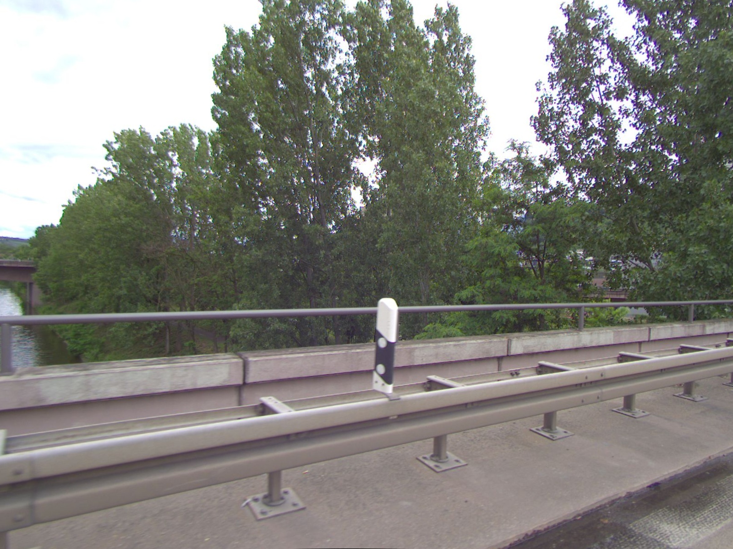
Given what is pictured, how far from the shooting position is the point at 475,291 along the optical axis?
13688mm

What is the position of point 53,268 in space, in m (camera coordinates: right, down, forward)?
(-51.74, -1.01, 72.93)

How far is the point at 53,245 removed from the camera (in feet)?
245

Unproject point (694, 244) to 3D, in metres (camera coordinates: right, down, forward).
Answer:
(7.15, -0.64, 10.08)

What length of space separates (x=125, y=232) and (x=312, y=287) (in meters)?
28.4

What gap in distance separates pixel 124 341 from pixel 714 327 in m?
45.3

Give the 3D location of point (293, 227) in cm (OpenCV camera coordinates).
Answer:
(-423, -260, 2599)

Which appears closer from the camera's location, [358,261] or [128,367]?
[358,261]

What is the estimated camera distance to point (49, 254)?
237 ft

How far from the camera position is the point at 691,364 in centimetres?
494

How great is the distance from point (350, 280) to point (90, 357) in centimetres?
4536

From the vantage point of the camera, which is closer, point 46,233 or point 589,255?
point 589,255

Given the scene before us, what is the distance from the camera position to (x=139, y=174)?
137 ft

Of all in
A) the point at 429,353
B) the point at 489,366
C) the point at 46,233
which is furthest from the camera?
the point at 46,233

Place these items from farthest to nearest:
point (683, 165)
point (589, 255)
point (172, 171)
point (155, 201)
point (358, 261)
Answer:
1. point (155, 201)
2. point (172, 171)
3. point (358, 261)
4. point (589, 255)
5. point (683, 165)

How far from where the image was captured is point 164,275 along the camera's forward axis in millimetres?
49007

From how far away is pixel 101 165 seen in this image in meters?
45.3

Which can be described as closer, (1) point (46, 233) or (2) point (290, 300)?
(2) point (290, 300)

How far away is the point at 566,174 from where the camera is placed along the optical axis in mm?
16370

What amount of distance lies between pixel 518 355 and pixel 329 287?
21913 mm

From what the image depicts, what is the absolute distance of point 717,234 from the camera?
10151 millimetres

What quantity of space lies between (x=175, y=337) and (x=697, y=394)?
2009 inches

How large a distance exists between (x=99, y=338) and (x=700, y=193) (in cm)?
6292
